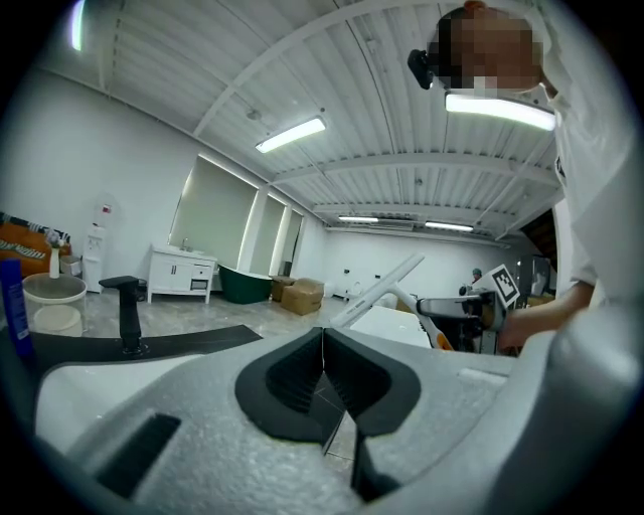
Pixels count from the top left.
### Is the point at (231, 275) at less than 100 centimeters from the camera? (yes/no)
no

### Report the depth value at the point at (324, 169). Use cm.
266.2 centimeters

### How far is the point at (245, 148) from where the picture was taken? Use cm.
244.7 centimeters

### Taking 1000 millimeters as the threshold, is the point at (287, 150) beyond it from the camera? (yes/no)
yes

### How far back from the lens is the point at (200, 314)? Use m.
1.806 meters

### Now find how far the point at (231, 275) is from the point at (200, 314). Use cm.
89.4 centimeters

